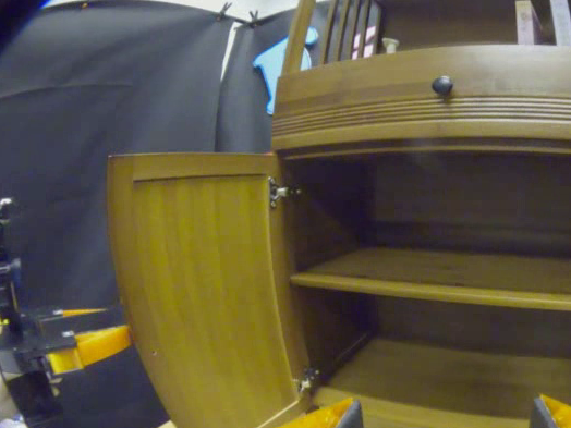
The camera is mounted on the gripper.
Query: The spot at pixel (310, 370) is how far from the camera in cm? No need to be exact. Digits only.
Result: 62
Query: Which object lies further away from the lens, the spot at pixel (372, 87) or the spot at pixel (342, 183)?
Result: spot at pixel (342, 183)
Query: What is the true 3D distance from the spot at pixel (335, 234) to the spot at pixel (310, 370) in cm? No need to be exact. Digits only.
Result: 32
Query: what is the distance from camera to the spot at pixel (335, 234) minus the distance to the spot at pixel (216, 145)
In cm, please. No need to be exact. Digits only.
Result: -54
